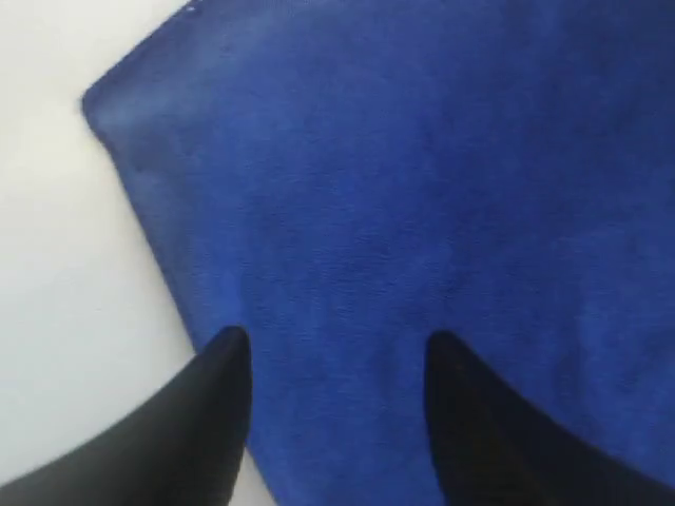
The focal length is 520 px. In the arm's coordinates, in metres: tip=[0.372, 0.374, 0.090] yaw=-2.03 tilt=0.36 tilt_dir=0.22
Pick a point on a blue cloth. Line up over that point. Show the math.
Blue cloth: pixel (357, 176)
Where the gripper would land: (380, 311)
Error right in the picture ≈ -0.009 m
Error up in the picture ≈ 0.048 m
Picture right, in the arm's axes = (cos(yaw), sin(yaw)) = (cos(-2.03), sin(-2.03)) = (-0.443, -0.896)
Picture up, in the arm's axes = (-sin(yaw), cos(yaw)) = (0.896, -0.443)
Move = error right × picture right + error up × picture up = -0.009 × (-0.443, -0.896) + 0.048 × (0.896, -0.443) = (0.047, -0.013) m
New position = tip + move = (0.372, 0.374) + (0.047, -0.013) = (0.419, 0.361) m
Distance to move = √(0.047² + (-0.013)²) = 0.049 m
Lined up before moving (within 0.02 m)? 0.049 ≥ 0.02, so no
